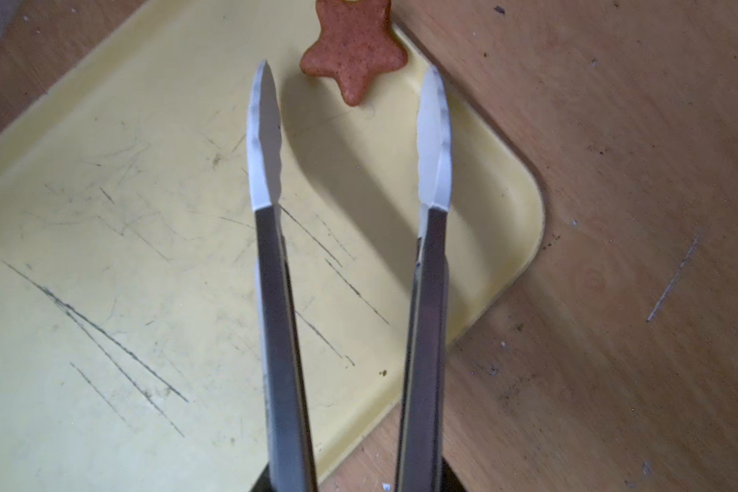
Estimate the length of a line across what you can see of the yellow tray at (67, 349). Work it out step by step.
True size: about 23.3 cm
Edge pixels: (22, 113), (339, 464)
Size in the image = sqrt((339 - 22)^2 + (464 - 113)^2) = 473 px
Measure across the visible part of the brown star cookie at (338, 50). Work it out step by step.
True size: about 4.9 cm
Edge pixels: (299, 62), (394, 33)
Size in the image = sqrt((394 - 299)^2 + (62 - 33)^2) = 99 px
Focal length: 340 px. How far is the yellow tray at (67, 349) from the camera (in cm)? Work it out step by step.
Depth = focal length * true size / size in the image = 340 * 23.3 / 473 = 16.7 cm
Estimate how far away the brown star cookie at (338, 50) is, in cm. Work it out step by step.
Depth = focal length * true size / size in the image = 340 * 4.9 / 99 = 16.8 cm
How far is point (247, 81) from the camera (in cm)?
17.9
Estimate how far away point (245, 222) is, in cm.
17.5
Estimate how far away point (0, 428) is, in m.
0.167
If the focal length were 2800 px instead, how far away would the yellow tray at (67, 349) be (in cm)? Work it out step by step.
Depth = focal length * true size / size in the image = 2800 * 23.3 / 473 = 137.9 cm
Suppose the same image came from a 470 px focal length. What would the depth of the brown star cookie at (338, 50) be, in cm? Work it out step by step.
Depth = focal length * true size / size in the image = 470 * 4.9 / 99 = 23.3 cm
